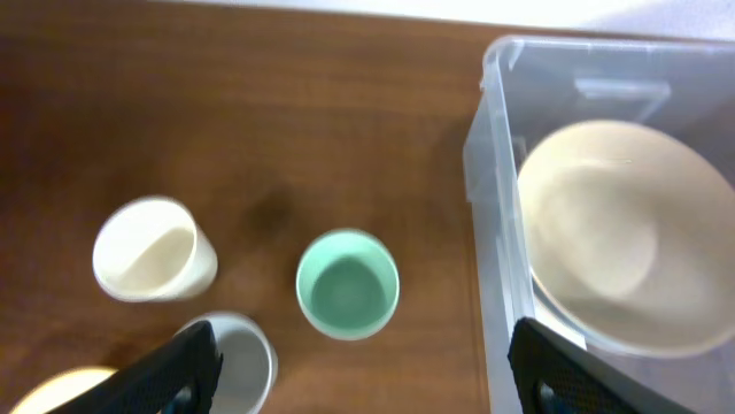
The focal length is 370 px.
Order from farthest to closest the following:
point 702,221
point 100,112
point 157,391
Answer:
point 100,112, point 702,221, point 157,391

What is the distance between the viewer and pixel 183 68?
17.52 inches

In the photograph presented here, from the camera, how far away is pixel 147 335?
337 mm

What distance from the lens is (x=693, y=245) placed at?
0.333m

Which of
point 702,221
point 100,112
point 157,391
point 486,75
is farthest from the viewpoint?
point 100,112

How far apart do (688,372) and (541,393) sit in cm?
38.5

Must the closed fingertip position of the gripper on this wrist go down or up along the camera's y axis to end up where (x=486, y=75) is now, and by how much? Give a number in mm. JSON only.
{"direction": "up", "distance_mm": 138}

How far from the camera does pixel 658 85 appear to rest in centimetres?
33.1

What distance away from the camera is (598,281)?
1.167 feet

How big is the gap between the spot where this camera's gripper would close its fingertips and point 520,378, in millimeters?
40

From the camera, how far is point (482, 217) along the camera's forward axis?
14.03 inches

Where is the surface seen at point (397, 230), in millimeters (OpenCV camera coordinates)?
(31, 22, 382)

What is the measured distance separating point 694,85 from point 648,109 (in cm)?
3.7

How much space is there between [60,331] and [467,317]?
375mm

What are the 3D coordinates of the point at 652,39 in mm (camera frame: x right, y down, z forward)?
(380, -225, 492)

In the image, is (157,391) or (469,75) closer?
(157,391)

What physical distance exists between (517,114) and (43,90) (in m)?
0.530

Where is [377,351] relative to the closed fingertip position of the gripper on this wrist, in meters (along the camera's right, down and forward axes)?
(0.009, 0.097, 0.245)

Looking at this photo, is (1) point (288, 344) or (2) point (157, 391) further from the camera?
(1) point (288, 344)

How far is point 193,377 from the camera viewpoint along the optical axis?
82mm

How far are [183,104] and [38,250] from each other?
205mm

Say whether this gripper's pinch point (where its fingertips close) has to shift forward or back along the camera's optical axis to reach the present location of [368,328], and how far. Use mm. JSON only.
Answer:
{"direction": "forward", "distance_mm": 176}

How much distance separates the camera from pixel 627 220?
365 millimetres

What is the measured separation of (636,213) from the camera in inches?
14.32

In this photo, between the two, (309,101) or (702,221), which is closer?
(702,221)

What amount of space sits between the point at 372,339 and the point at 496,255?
136 millimetres

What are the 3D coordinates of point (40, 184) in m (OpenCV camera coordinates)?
(-0.342, -0.025, 0.385)
